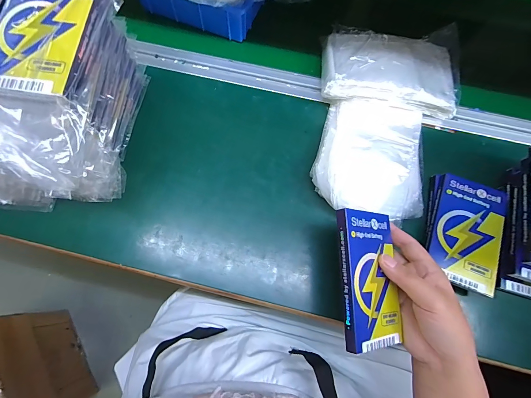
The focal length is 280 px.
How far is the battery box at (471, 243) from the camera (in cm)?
34.7
